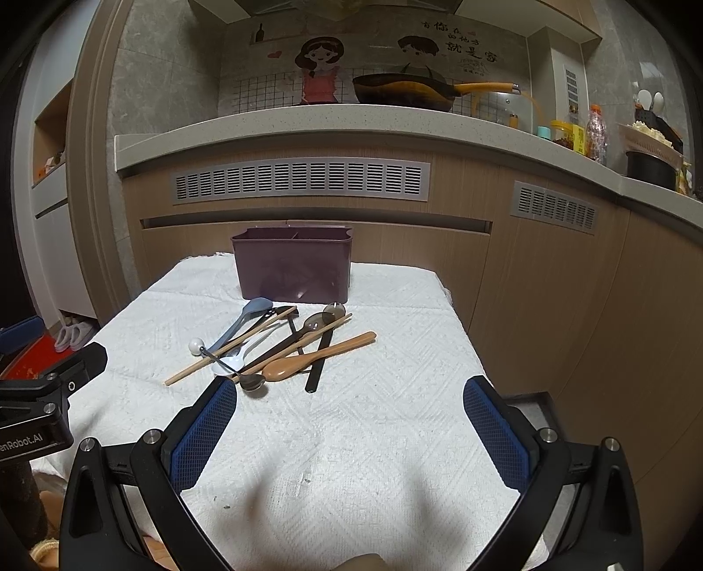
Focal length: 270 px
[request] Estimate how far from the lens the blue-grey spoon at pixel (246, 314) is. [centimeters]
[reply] 36.2
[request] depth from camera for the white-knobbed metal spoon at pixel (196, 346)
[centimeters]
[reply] 29.1
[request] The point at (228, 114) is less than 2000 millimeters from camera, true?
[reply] yes
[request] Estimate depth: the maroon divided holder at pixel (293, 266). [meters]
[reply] 0.385
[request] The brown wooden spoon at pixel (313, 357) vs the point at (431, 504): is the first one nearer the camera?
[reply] no
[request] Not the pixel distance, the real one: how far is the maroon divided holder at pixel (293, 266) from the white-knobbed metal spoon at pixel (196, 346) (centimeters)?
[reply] 17.7
